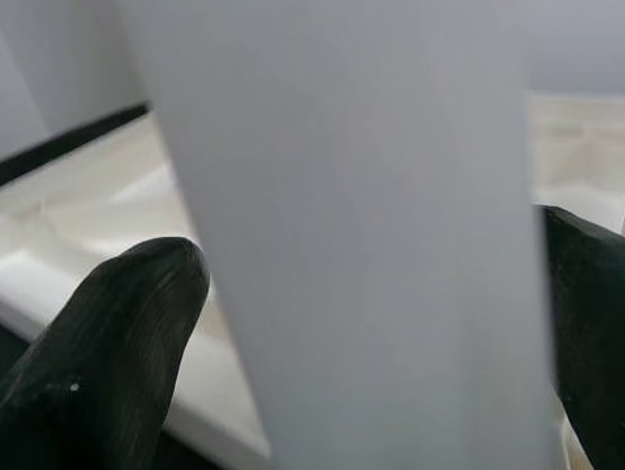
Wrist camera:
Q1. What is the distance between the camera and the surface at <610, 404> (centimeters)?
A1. 6.7

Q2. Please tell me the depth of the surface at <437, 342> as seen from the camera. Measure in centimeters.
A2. 6.9

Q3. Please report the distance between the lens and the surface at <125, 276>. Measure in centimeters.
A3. 7.1

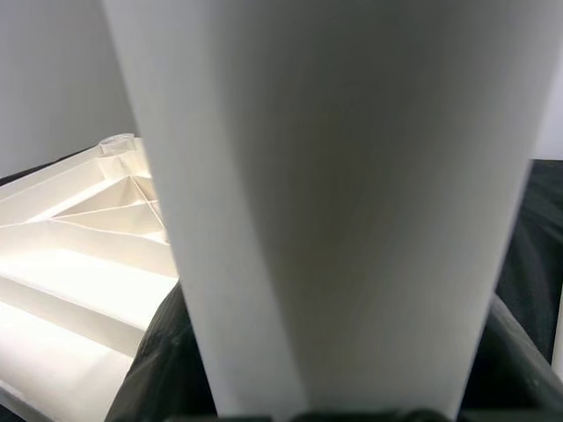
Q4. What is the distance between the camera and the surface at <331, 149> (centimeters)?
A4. 4.4

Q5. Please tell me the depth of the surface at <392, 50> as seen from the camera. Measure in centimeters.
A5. 3.9

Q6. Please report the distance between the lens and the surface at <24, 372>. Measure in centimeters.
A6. 18.9

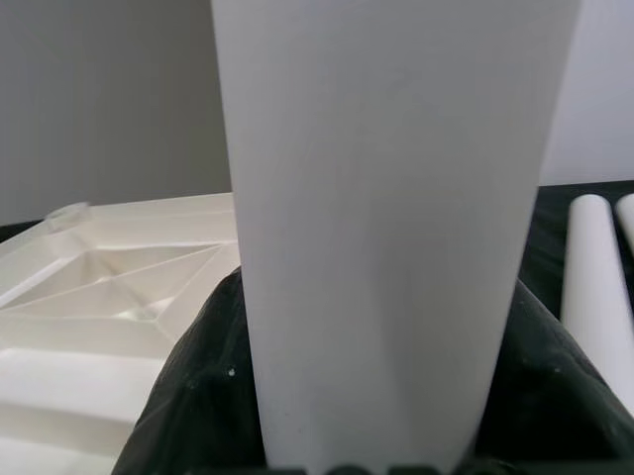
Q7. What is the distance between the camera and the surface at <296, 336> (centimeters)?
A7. 5.4

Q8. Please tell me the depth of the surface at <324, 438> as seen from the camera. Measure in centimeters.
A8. 5.9

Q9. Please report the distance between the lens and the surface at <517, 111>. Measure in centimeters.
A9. 4.8

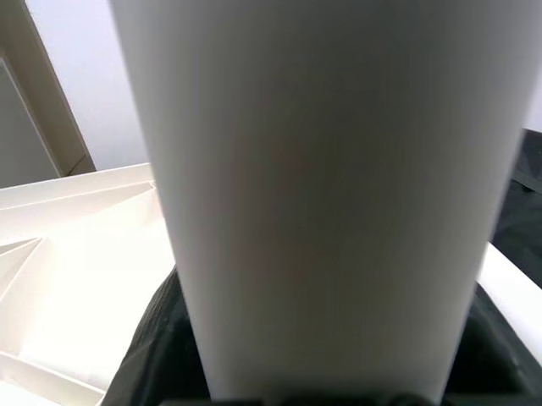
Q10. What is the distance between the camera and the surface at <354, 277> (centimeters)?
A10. 4.9

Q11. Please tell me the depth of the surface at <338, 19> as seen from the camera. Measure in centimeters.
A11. 3.7

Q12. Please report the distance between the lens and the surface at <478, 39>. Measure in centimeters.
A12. 3.8

